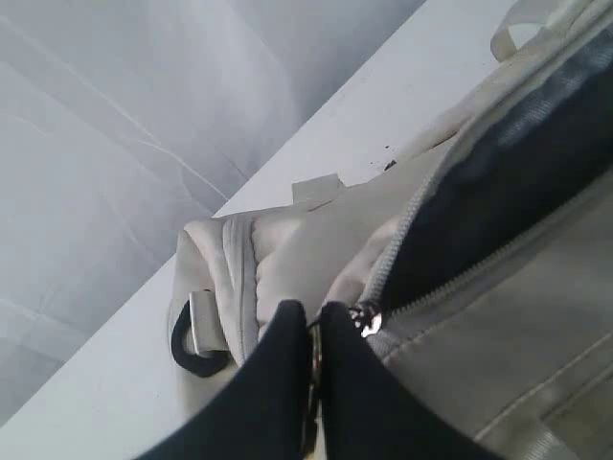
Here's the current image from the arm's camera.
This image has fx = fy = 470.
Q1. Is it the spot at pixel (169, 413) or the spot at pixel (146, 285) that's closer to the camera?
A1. the spot at pixel (169, 413)

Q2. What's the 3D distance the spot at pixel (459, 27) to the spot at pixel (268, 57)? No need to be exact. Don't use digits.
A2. twenty-nine centimetres

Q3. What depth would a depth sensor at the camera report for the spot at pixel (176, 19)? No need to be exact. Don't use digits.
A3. sixty-three centimetres

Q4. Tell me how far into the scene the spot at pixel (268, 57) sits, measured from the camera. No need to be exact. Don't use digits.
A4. seventy-five centimetres

